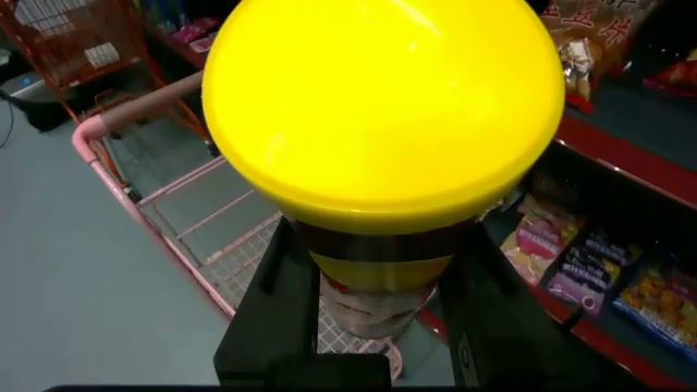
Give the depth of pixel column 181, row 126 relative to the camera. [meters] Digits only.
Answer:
2.07
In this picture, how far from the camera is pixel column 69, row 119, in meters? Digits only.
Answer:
2.18
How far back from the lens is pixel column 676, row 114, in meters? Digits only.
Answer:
0.55
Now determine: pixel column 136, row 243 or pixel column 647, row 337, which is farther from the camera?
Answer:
pixel column 136, row 243
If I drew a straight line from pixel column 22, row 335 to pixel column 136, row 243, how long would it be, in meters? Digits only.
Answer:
0.52
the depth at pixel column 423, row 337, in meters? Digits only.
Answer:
1.24
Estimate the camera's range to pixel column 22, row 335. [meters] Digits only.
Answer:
1.41
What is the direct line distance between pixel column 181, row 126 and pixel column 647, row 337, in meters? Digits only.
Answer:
2.19
